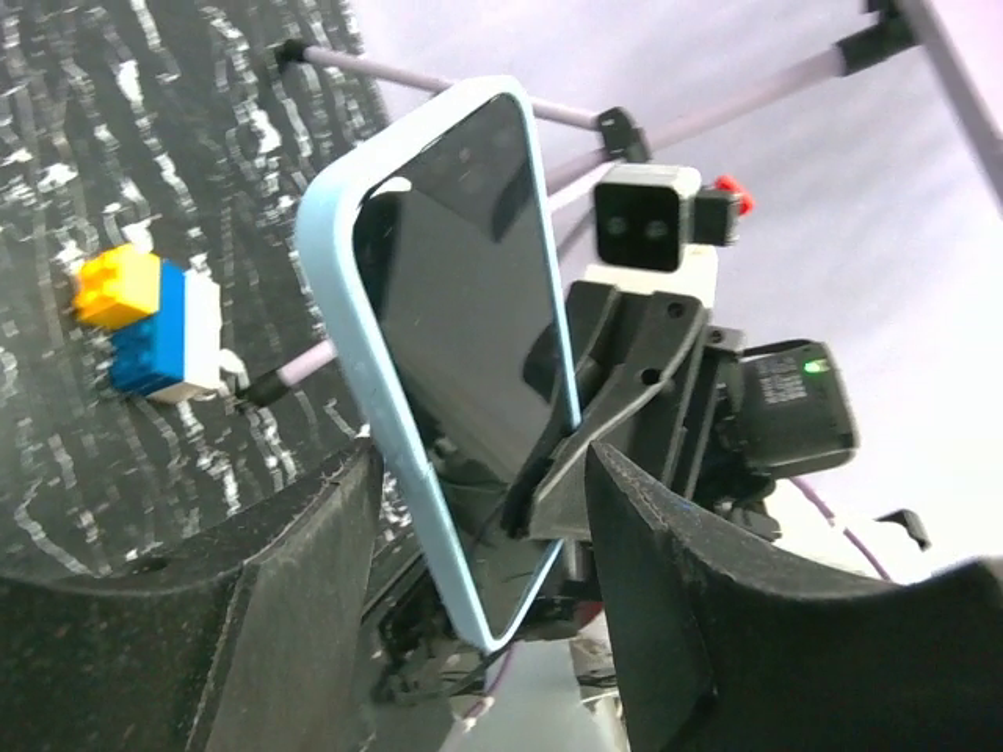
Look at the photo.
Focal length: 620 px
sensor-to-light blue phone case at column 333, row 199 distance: 3.9in
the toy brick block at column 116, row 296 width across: 1.5in
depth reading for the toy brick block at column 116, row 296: 11.6in
